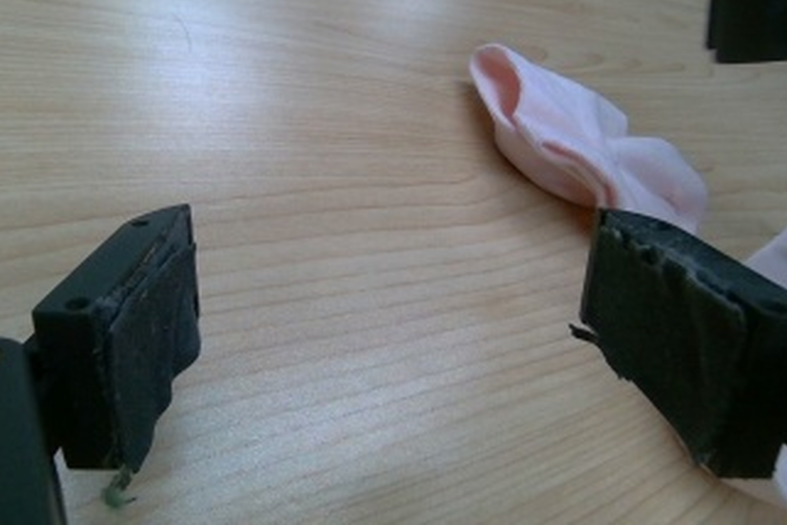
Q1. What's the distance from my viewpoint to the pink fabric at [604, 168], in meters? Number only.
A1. 0.19

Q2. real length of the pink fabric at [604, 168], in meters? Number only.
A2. 0.10

